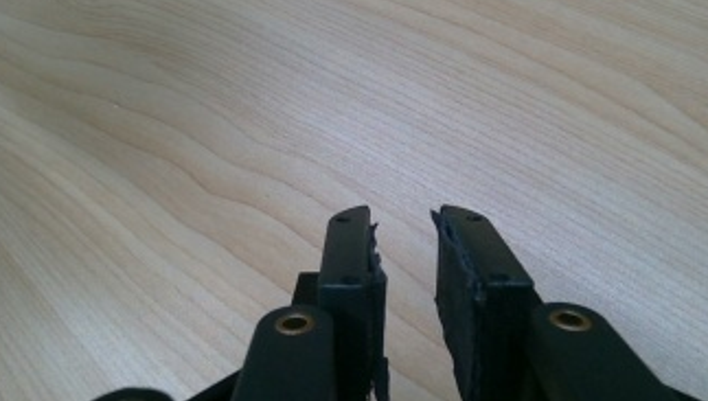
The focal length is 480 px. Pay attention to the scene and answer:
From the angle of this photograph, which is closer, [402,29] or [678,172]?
[678,172]

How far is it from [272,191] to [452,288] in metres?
0.11

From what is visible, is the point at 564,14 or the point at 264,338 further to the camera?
the point at 564,14

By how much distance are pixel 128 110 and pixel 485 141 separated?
155 millimetres

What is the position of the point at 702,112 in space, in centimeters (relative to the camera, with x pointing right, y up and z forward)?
(12.6, 3.2, 16.9)

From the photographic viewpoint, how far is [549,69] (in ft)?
0.62

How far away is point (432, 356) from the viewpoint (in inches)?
5.76

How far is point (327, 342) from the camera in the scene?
0.213 feet

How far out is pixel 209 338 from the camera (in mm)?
161

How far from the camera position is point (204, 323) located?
0.536ft

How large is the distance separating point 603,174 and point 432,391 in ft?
0.31

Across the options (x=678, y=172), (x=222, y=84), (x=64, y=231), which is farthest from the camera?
(x=222, y=84)

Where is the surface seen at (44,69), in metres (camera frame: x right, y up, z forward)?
(-0.151, 0.064, 0.237)

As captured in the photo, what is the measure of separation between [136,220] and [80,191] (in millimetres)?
32

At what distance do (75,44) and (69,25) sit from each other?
0.02 meters

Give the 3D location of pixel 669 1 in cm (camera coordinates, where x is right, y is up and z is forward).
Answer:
(12.9, 8.2, 19.3)

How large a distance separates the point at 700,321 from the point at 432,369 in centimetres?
8.1

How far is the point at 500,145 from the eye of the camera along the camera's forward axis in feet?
0.58

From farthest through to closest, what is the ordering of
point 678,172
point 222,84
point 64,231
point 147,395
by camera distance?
1. point 222,84
2. point 64,231
3. point 678,172
4. point 147,395

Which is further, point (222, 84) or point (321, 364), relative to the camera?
point (222, 84)

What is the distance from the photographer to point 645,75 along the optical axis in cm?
17.9

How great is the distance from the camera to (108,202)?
0.19 m

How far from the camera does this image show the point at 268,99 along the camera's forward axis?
204mm
